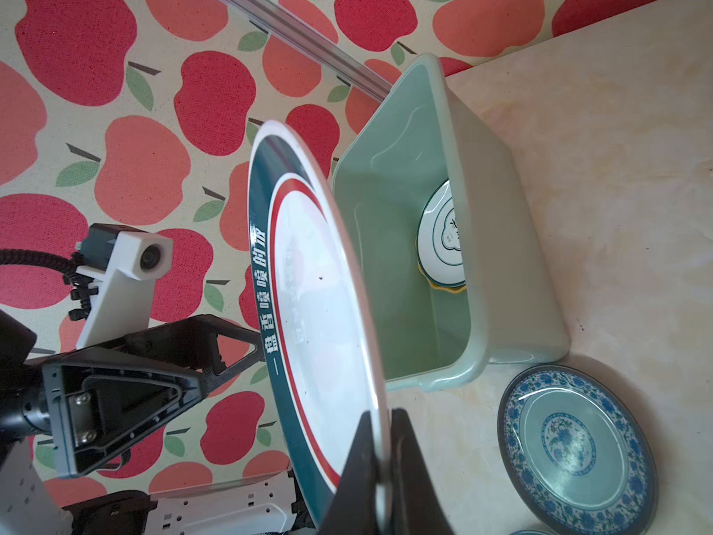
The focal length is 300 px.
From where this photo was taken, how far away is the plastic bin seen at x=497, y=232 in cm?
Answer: 28.8
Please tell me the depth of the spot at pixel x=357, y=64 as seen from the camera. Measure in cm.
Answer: 69.7
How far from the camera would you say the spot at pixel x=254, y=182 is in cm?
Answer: 17.8
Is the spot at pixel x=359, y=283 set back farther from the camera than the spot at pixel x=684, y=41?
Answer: No.
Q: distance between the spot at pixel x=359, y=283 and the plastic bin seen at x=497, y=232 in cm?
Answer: 25.8
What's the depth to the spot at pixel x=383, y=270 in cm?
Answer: 49.9
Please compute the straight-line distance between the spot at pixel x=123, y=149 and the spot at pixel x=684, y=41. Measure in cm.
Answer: 82.7
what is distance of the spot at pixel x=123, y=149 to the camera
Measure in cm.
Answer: 58.2
